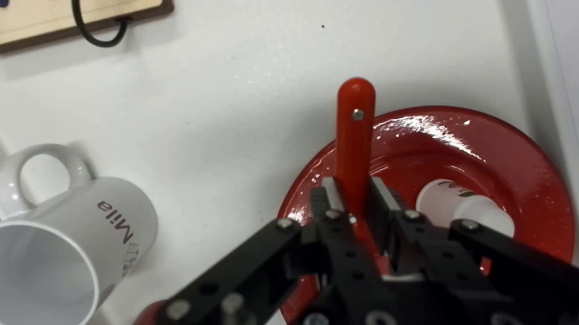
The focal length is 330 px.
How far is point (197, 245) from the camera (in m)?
0.300
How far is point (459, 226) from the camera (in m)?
0.122
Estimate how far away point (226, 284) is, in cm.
9.1
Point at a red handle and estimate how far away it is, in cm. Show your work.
Position in the image: (354, 136)
Edge pixels: (336, 146), (371, 149)
Apparent size = sqrt((371 - 336)^2 + (149 - 146)^2) = 35 px
Real size: about 1.6 cm
Depth = focal length * real size / apparent size = 330 * 1.6 / 35 = 15.1 cm
